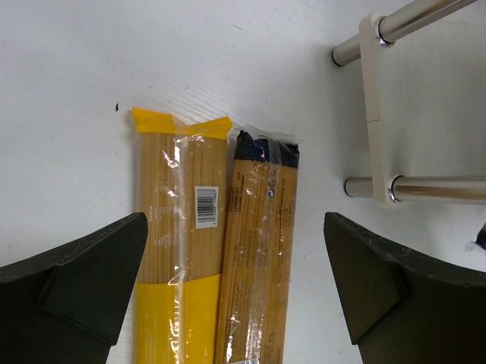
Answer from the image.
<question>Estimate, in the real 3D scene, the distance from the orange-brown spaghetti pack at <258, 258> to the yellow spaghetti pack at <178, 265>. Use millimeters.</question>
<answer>Estimated: 75 mm.</answer>
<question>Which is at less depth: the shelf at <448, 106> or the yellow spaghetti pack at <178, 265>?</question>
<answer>The yellow spaghetti pack.</answer>
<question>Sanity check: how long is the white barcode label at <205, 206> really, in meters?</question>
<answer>It's 0.037 m long.</answer>
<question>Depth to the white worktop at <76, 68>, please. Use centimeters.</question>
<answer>24.9 cm.</answer>
